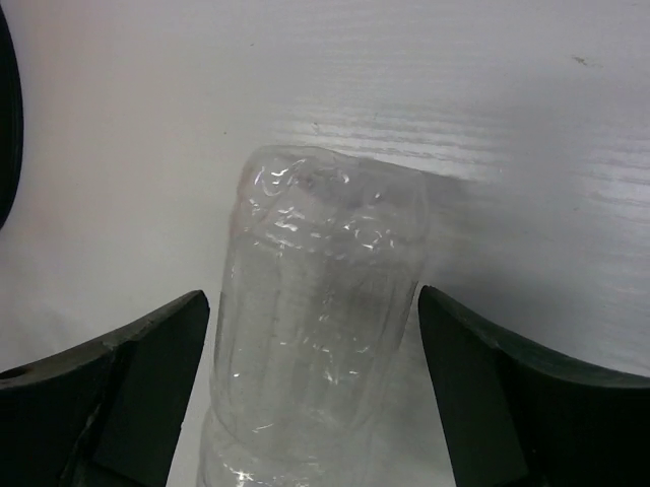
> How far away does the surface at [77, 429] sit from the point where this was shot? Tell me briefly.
7 cm or so.
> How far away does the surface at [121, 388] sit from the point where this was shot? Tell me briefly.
The surface at [121, 388] sits about 9 cm away.
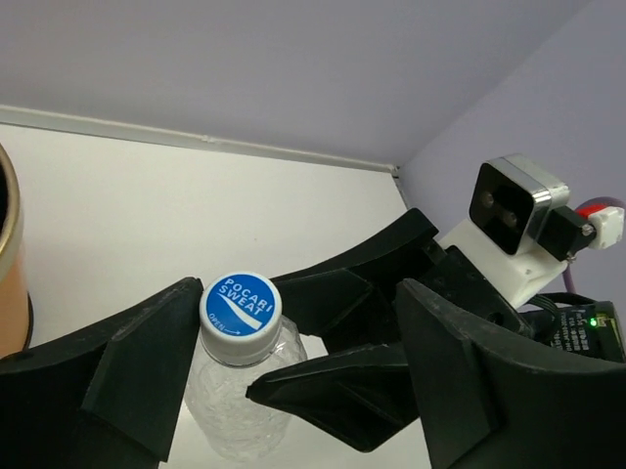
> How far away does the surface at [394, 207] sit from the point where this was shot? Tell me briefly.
98 cm or so.
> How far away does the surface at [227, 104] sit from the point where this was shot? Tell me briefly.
The surface at [227, 104] sits about 69 cm away.
